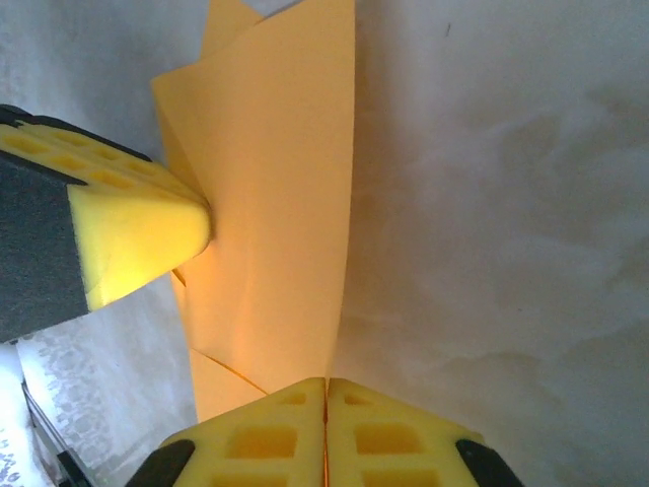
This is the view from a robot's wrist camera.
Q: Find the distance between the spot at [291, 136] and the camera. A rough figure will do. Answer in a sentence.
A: The camera is separated from the spot at [291, 136] by 9 centimeters.
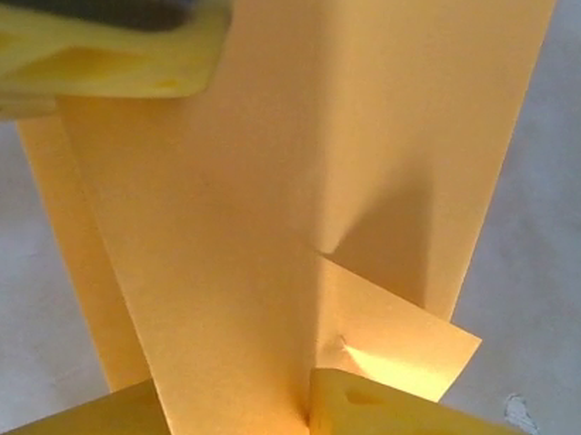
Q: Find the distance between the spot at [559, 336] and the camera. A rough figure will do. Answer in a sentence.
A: The camera is separated from the spot at [559, 336] by 13 centimeters.
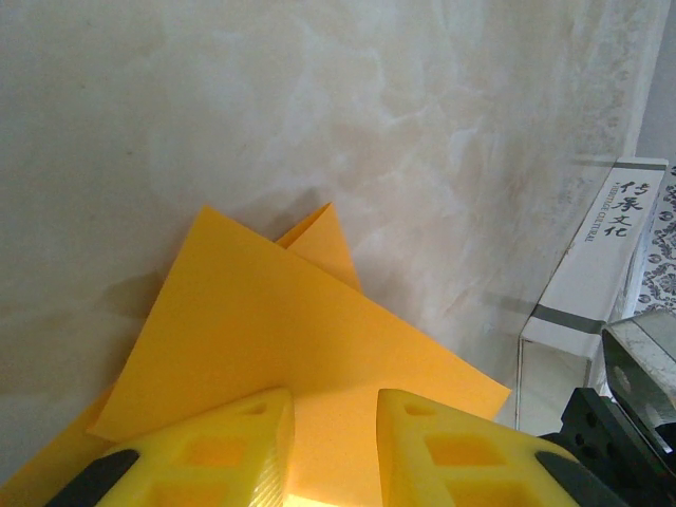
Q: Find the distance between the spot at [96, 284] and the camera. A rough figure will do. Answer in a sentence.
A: The camera is separated from the spot at [96, 284] by 6 centimeters.
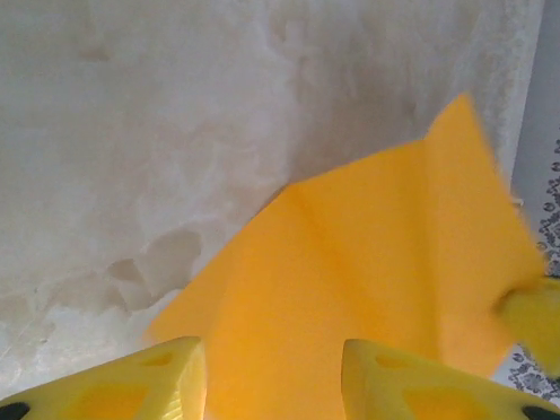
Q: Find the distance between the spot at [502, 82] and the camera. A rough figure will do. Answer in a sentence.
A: The camera is separated from the spot at [502, 82] by 49 centimeters.
